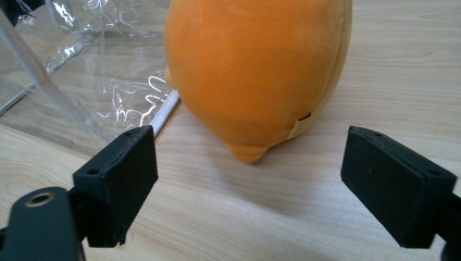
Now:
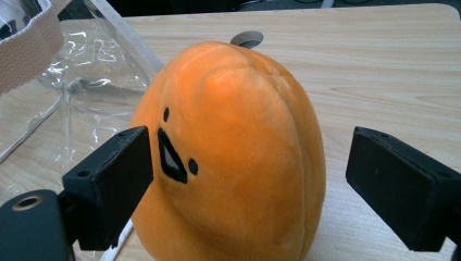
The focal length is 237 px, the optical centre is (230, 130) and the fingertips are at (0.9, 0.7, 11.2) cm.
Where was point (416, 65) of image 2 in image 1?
out of view
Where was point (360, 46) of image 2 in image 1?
out of view
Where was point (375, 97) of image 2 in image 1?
[381, 19]
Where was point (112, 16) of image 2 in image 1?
out of view
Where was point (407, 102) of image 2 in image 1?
[410, 21]
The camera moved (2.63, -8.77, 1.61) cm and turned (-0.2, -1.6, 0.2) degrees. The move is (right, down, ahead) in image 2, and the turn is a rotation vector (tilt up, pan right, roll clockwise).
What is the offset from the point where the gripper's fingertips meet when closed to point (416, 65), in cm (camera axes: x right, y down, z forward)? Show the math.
Match in image 1: out of view, so can't triangulate
Depth by eye ≈ 24.3 cm
Right of the camera ≈ 19.4 cm
Down from the camera ≈ -6.7 cm
From the fingertips = (right, down, depth) − fingertips = (19.4, -6.7, 24.3) − (0.9, 0.7, 11.2) = (18.5, -7.4, 13.1) cm
Would the fingertips close on that exact spot? no
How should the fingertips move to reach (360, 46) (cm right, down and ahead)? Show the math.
Match in image 1: out of view, so can't triangulate
Depth by eye ≈ 28.2 cm
Right of the camera ≈ 15.7 cm
Down from the camera ≈ -10.1 cm
From the fingertips = (right, down, depth) − fingertips = (15.7, -10.1, 28.2) − (0.9, 0.7, 11.2) = (14.8, -10.8, 17.0) cm
Would the fingertips close on that exact spot? no
